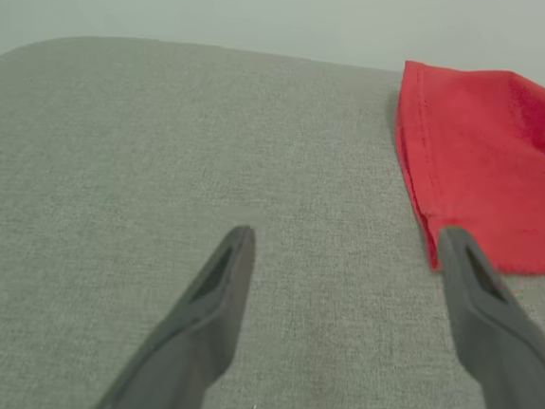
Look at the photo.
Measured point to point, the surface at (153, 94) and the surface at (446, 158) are 21.5 centimetres apart.
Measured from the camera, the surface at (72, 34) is 63.2 centimetres away.
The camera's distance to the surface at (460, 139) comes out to 28.8 centimetres.
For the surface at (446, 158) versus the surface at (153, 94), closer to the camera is the surface at (446, 158).
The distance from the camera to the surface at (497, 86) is 29.5 centimetres.
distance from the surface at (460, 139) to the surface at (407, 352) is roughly 15.3 centimetres
